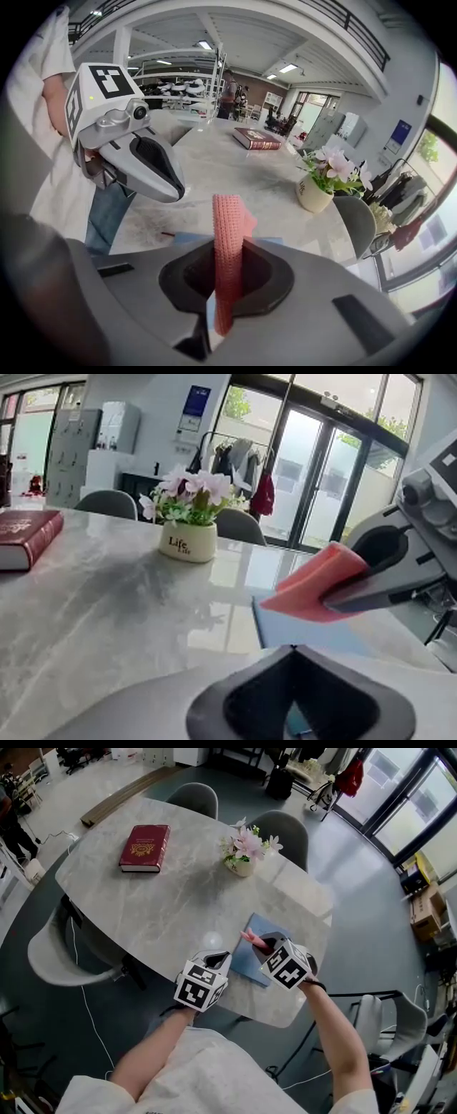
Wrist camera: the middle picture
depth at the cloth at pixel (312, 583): 139 mm
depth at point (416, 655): 187 mm
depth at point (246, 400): 2609 mm
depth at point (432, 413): 1710 mm
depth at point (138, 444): 2689 mm
